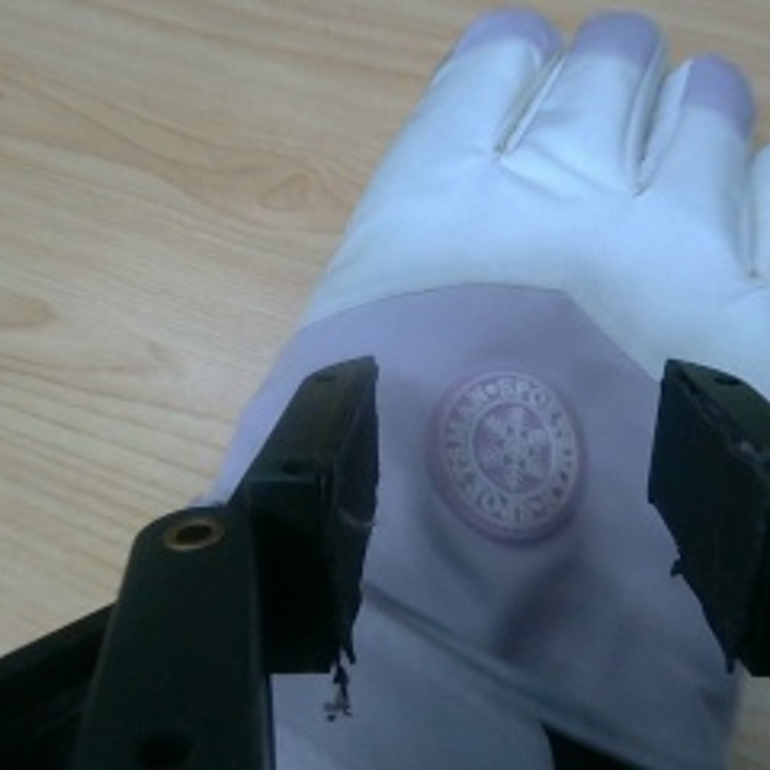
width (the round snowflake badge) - 2.2 cm
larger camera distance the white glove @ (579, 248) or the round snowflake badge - the white glove
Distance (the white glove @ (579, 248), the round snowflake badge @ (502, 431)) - 4.0 cm
